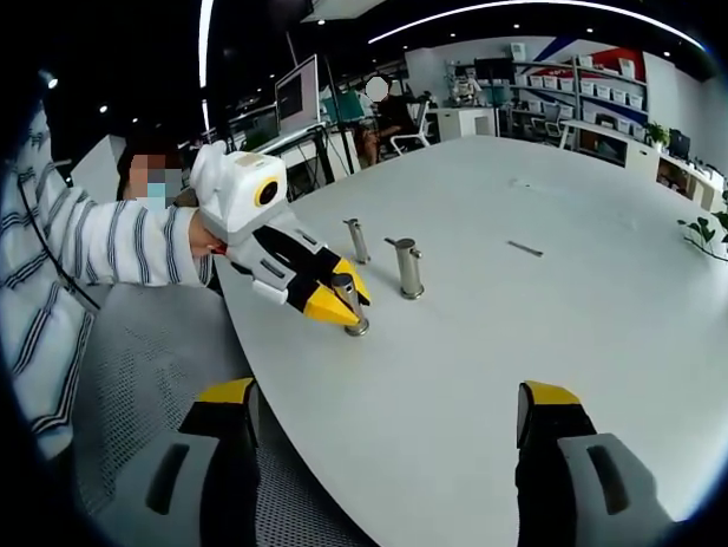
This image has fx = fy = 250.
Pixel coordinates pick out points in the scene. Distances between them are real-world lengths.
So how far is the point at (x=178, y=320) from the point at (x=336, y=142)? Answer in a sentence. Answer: I get 207cm.
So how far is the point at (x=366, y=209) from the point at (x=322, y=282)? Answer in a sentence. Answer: I get 28cm.
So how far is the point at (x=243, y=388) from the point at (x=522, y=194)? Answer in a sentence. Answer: I get 52cm.
